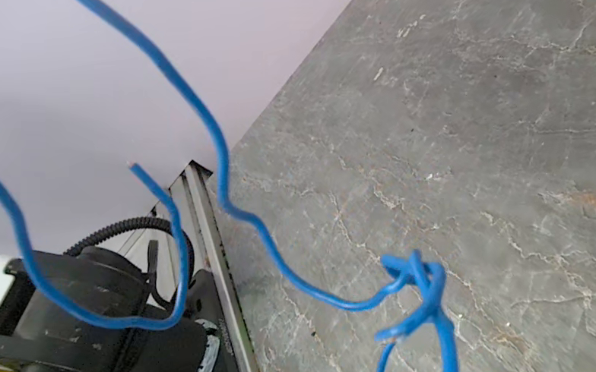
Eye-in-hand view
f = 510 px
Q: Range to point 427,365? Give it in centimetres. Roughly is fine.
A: 30
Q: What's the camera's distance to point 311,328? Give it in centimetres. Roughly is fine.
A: 40
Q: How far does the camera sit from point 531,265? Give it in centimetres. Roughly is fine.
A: 27
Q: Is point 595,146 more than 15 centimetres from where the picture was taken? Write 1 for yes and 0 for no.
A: 1
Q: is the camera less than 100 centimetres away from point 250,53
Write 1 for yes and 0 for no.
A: 1
